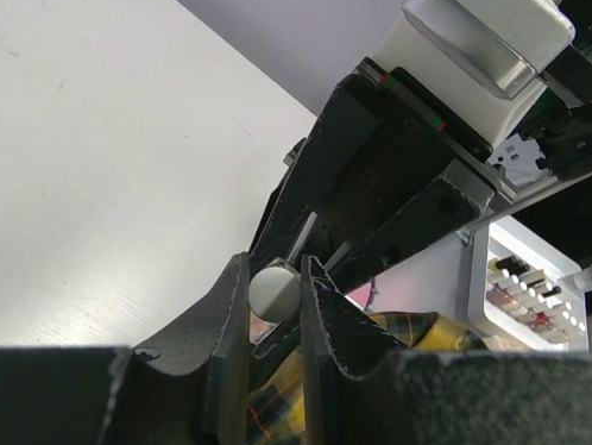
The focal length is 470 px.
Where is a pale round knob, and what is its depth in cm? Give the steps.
Position in the image: (275, 286)
Edges: (274, 267), (274, 321)
Size in pixels = 321 - 267 = 54 px
Actual size ~ 1.5 cm
Distance from the camera = focal length * actual size / size in pixels = 470 * 1.5 / 54 = 13.1 cm
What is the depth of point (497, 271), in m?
0.82
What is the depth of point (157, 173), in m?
0.62
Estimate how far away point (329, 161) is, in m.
0.19
